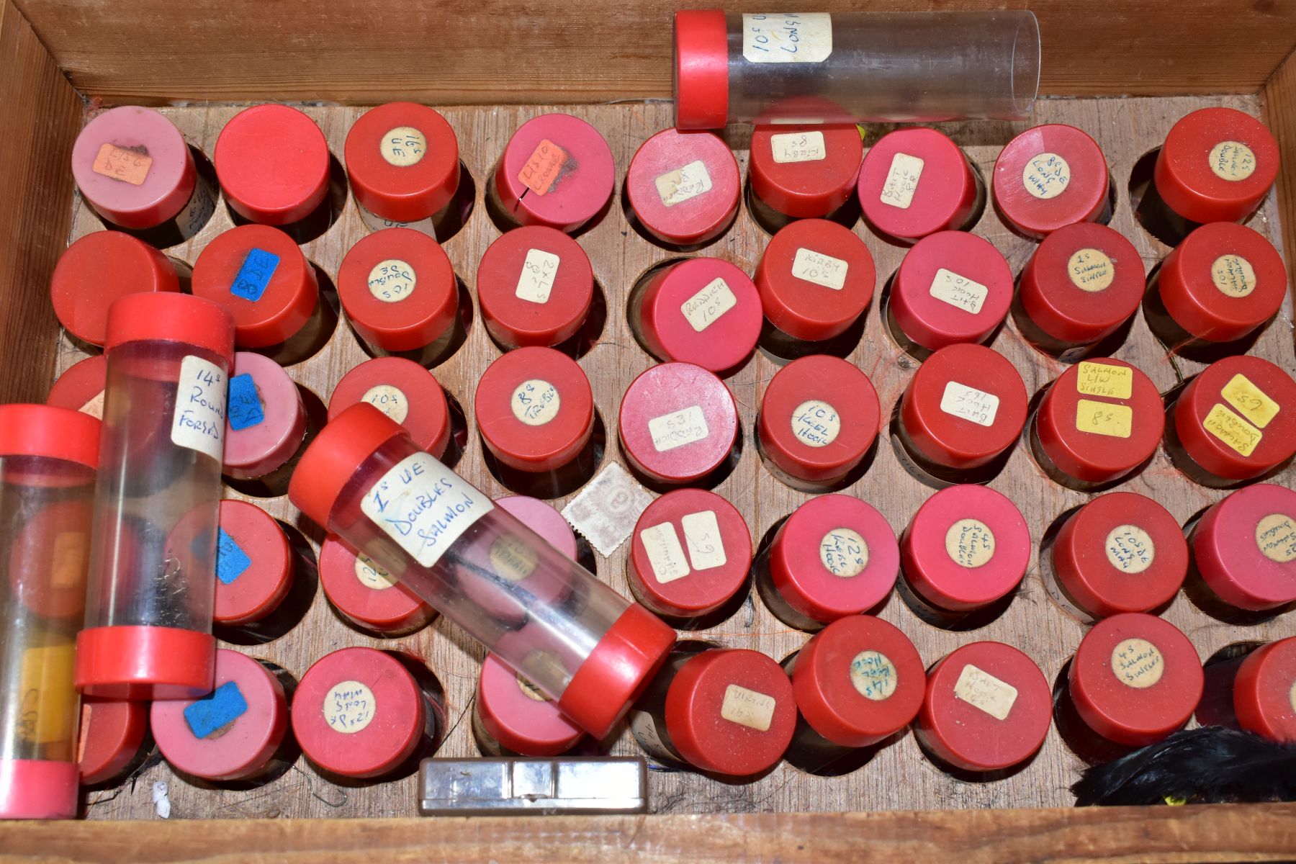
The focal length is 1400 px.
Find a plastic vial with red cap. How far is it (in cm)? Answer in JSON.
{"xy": [158, 499], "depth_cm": 32.1}
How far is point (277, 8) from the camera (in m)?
0.360
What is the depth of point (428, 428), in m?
0.339
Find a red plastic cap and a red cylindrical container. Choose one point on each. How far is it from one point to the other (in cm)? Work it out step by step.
Red plastic cap: at (858, 682), depth ≈ 32.3 cm
Red cylindrical container: at (985, 709), depth ≈ 32.7 cm
Difference in the image plane ≈ 3.1 cm
Depth difference = 32.7 − 32.3 = 0.4 cm
Distance = √(difference in the image plane² + depth difference²) = √(3.1² + 0.4²) = 3.1 cm
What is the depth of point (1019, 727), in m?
0.325
